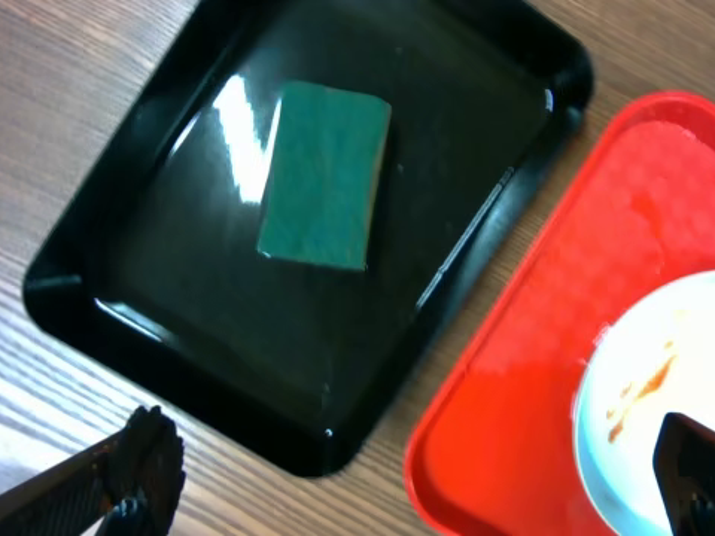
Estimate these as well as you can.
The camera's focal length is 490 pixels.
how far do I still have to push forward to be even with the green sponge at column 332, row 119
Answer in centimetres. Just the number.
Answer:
18.4
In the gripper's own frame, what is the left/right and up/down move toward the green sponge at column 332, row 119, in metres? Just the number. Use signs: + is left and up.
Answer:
[0.043, 0.032]
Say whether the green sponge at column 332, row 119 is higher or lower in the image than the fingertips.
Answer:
higher
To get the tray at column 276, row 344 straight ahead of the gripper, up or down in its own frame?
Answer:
down
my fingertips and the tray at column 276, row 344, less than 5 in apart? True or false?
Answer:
false
